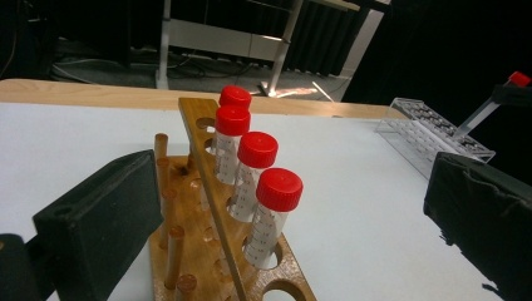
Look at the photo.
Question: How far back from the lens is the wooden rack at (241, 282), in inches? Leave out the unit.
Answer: 5.2

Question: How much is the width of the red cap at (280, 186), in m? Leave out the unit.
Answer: 0.019

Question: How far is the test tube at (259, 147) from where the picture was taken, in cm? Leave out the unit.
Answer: 14.2

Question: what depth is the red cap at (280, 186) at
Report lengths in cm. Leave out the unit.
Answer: 12.3

